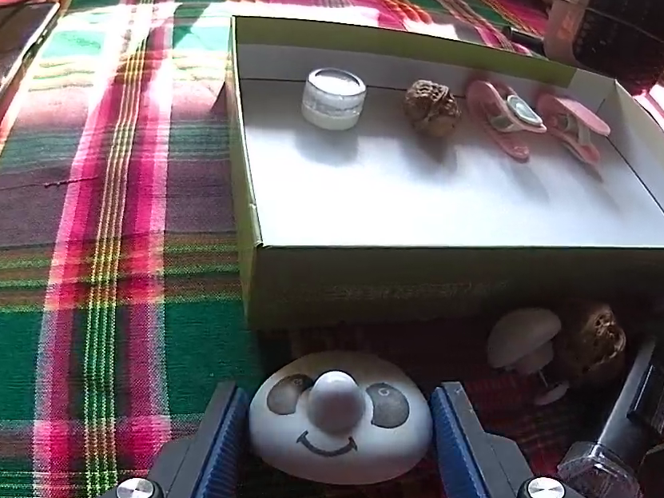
[request] quick one: x, y, z of the white smiley-face toy from the camera in mm? axes x right, y down, z forward.
[reply] (0, 32, 105)
[request] Please state where the walnut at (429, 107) is relative to the camera as three numbers (x, y, z) in mm, using axes x right, y down, z forward.
[reply] (40, -72, 209)
